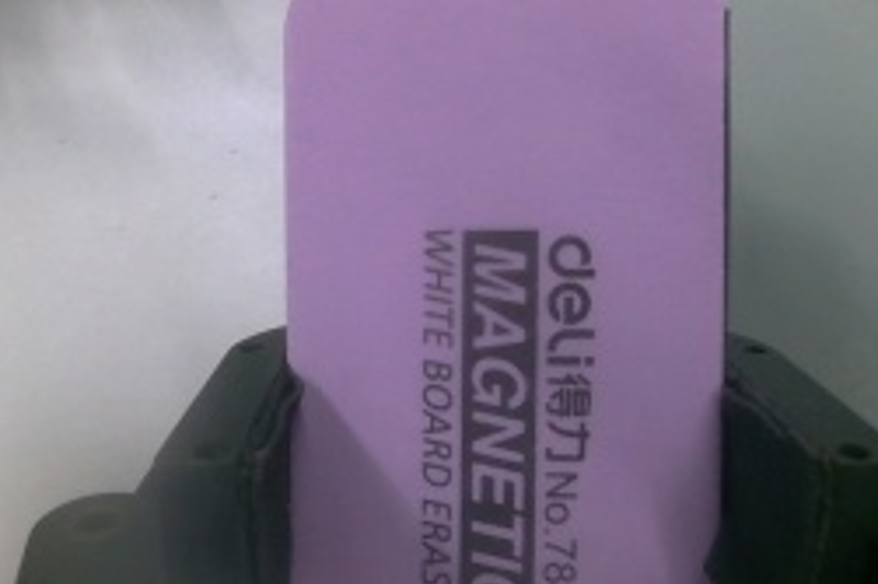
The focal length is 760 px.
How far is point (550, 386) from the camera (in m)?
0.085
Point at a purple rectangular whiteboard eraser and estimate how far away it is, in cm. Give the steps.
Position in the image: (505, 71)
Edge pixels: (292, 347), (718, 347)
Size in the image = 718 - 292 = 426 px
True size ≈ 4.8 cm
Distance = focal length · true size / size in the image = 760 · 4.8 / 426 = 8.6 cm
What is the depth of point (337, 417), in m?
0.089
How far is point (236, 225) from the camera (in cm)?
23.6
